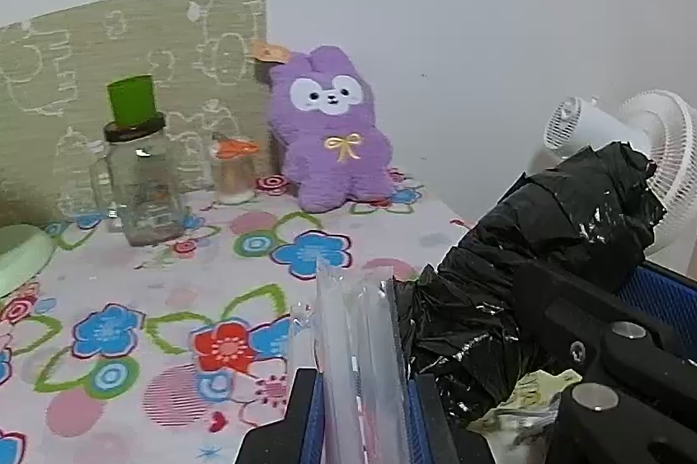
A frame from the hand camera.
Question: Teleop here, how wide is the purple plush bunny so I can set the jaws?
Answer: 4.6 in

Question: How far does the camera sit from the green lid?
Answer: 19.2 in

Question: Taking depth into account, what's the distance between the green lid near (132, 96) and the purple plush bunny near (338, 157)?
Answer: 9.8 in

Question: At what distance from the camera does the purple plush bunny appear?
Answer: 23.3 in

